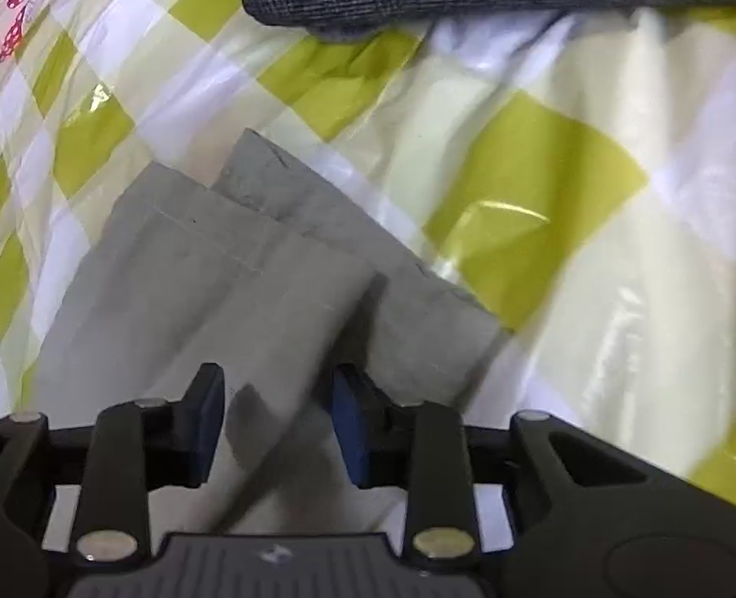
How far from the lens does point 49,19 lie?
365 millimetres

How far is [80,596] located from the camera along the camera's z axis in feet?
0.155

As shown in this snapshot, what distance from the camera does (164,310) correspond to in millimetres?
163

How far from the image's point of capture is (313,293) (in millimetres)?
143

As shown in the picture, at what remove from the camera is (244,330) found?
0.477 ft

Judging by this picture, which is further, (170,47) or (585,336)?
(170,47)

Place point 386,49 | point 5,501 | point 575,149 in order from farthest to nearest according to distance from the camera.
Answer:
point 386,49, point 575,149, point 5,501

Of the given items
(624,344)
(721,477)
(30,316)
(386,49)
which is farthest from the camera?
(30,316)

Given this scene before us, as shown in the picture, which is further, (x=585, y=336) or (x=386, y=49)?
(x=386, y=49)

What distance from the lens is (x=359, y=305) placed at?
0.140 metres

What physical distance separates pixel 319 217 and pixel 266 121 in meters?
0.072

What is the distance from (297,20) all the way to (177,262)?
0.101 metres

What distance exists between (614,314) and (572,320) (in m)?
0.010

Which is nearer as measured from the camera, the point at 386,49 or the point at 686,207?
the point at 686,207

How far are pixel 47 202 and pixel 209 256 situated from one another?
18.2 centimetres

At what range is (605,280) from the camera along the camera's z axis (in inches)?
5.13

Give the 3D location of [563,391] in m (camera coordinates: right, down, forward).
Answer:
(0.046, 0.022, 0.127)

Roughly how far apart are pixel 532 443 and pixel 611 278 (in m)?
0.063

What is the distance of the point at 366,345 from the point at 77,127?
0.244 m

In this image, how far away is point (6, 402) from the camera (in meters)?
0.263

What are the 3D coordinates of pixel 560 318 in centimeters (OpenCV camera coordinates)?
(4.7, 0.5, 13.4)

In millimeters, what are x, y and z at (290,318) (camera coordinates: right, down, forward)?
(-19, 5, 141)

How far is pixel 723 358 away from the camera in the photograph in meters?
0.109
